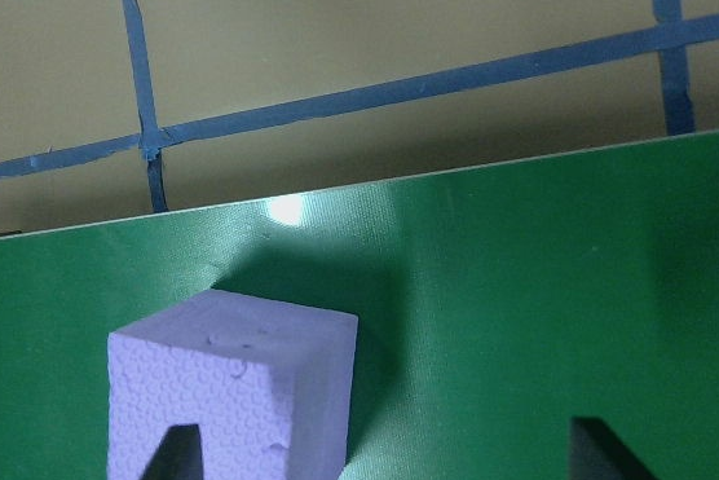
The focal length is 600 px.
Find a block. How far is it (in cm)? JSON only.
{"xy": [254, 369], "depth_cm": 17.2}
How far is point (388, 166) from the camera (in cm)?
27.6
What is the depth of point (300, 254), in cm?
22.0
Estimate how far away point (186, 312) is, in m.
0.207
